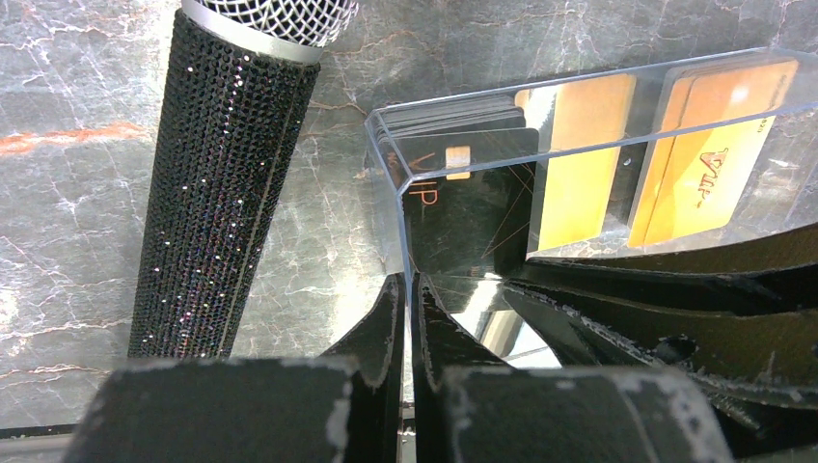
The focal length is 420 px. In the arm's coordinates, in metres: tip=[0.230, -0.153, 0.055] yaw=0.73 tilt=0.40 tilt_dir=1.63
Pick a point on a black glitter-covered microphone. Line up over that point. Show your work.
Black glitter-covered microphone: pixel (248, 43)
Where the gripper would land: (398, 256)
Offset right in the picture: about -0.039 m
Offset up in the picture: about 0.081 m
Picture right, in the arm's axes = (cos(yaw), sin(yaw)) = (cos(0.73), sin(0.73)) = (0.745, 0.667)
Picture up, in the arm's axes = (-sin(yaw), cos(yaw)) = (-0.667, 0.745)
Move = offset right * picture right + offset up * picture up = -0.039 * (0.745, 0.667) + 0.081 * (-0.667, 0.745) = (-0.083, 0.034) m
Target = tip + move = (0.230, -0.153) + (-0.083, 0.034) = (0.147, -0.119) m
Distance to move = sqrt((-0.083)^2 + 0.034^2) = 0.090 m
Already lined up (within 0.02 m)? 0.090 >= 0.02, so no
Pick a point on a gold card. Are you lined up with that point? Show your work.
Gold card: pixel (699, 163)
Where the gripper would land: (398, 256)
Offset right in the picture: about 0.151 m
Offset up in the picture: about 0.018 m
Picture right, in the arm's axes = (cos(yaw), sin(yaw)) = (cos(0.73), sin(0.73)) = (0.745, 0.667)
Picture up, in the arm's axes = (-sin(yaw), cos(yaw)) = (-0.667, 0.745)
Move = offset right * picture right + offset up * picture up = 0.151 * (0.745, 0.667) + 0.018 * (-0.667, 0.745) = (0.100, 0.114) m
Target = tip + move = (0.230, -0.153) + (0.100, 0.114) = (0.330, -0.039) m
Distance to move = sqrt(0.100^2 + 0.114^2) = 0.152 m
Lined up (within 0.02 m)? 0.152 >= 0.02, so no
